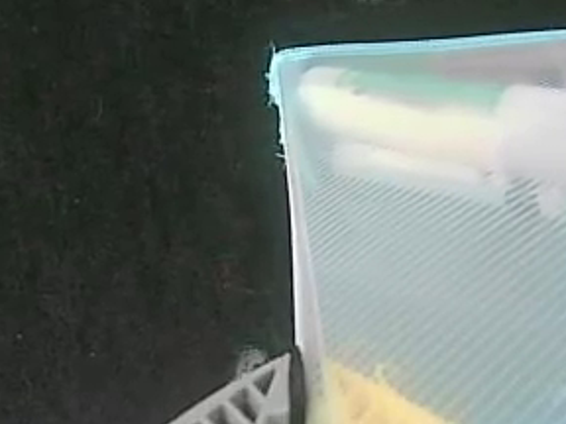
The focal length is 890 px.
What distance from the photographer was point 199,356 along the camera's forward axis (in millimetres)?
287

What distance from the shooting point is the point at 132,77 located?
0.941 ft

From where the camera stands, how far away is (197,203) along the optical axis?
28.6cm

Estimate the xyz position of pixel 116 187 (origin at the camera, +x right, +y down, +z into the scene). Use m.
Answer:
(-0.051, -0.007, 0.288)

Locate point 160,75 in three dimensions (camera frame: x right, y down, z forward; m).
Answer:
(-0.037, -0.042, 0.286)

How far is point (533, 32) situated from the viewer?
0.274 meters

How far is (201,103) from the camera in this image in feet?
0.935

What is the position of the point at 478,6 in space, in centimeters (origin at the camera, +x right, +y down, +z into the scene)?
(6.1, -6.4, 27.7)

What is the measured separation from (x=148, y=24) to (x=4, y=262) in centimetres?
8.6

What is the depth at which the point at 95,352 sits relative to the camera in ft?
0.951

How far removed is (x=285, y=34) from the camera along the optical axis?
28.2 centimetres

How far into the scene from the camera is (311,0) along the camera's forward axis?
0.922 ft

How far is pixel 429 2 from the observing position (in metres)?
0.278

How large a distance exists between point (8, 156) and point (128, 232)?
43mm
